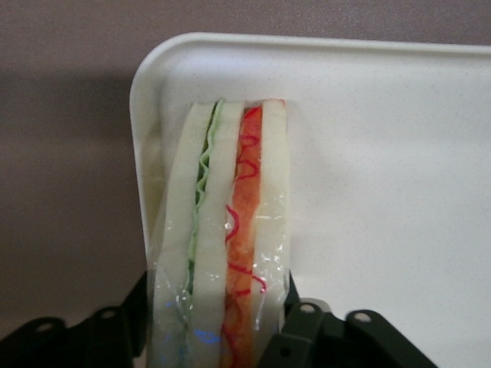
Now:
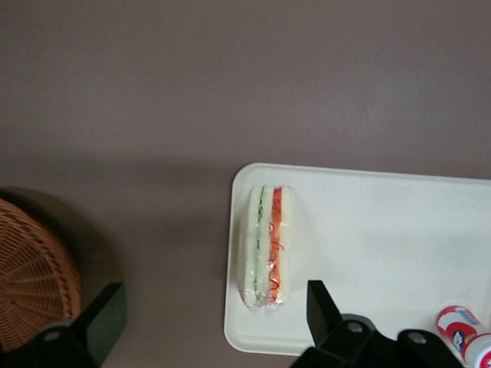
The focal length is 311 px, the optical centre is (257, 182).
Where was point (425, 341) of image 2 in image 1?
on the gripper
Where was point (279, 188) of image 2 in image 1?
[258, 107]
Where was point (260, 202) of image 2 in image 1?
[205, 146]
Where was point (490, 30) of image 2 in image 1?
out of view
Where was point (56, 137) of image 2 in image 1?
out of view
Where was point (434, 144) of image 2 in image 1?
out of view
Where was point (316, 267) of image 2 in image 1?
[345, 280]
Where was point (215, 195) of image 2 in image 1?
[95, 134]
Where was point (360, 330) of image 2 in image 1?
on the gripper
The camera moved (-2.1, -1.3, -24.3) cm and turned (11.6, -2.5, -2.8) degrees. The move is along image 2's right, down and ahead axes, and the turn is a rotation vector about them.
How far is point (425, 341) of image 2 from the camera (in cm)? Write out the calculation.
Match in image 1: it moves with the camera, so can't triangulate
Depth: about 9.5 cm
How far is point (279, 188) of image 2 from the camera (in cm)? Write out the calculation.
Match in image 1: (258, 107)
Lens distortion: small
Without the rotation = (258, 107) rotated by (-11.6, 2.5, 2.8) degrees = (273, 172)
Shift in y = 172 - 188 = -16 px
Pixels from centre = 172 - 182 = -10 px
Depth = (focal length * move down - pixels from centre * move ahead) / shift = (311 * (-1.3) - (-10) * (-24.3)) / (-16) = (-404.3 - 243) / (-16) = -647.3 / (-16) = 40.5 cm
